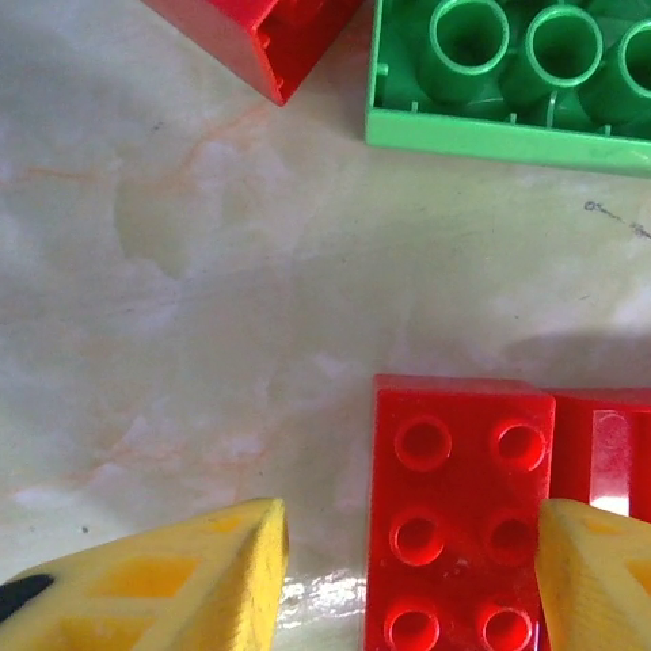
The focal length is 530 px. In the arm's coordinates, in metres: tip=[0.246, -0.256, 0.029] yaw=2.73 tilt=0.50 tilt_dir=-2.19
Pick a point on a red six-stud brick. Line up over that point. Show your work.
Red six-stud brick: at (457, 516)
Where the gripper would land: (410, 491)
Gap right in the image: about 0.007 m
Gap up in the image: about -0.002 m
Image right, in the arm's axes = (cos(yaw), sin(yaw)) = (cos(2.73), sin(2.73)) = (-0.916, 0.400)
Image up, in the arm's axes = (-sin(yaw), cos(yaw)) = (-0.400, -0.916)
Move = gap right * image right + gap up * image up = 0.007 * (-0.916, 0.400) + (-0.002) * (-0.400, -0.916) = (-0.006, 0.005) m
New position = tip + move = (0.246, -0.256) + (-0.006, 0.005) = (0.240, -0.251) m
Distance to move = sqrt((-0.006)^2 + 0.005^2) = 0.008 m
Lined up to begin with (within 0.02 m)? 0.008 < 0.02, so yes
